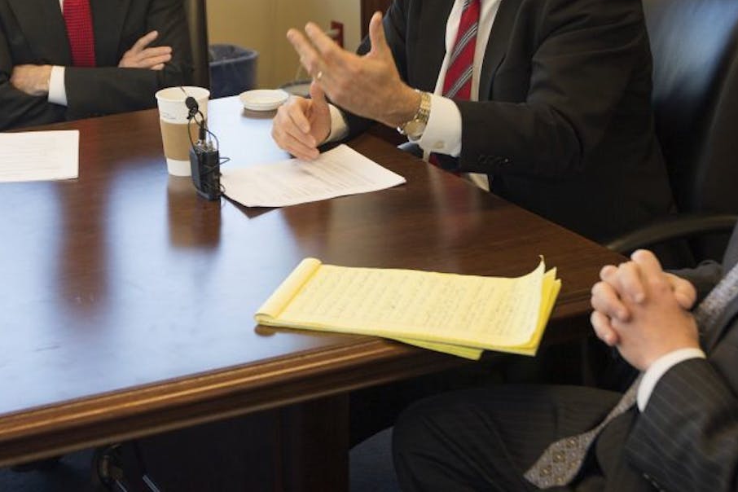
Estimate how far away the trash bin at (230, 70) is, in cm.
518.4
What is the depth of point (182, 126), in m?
2.451
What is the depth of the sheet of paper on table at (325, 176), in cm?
244.1
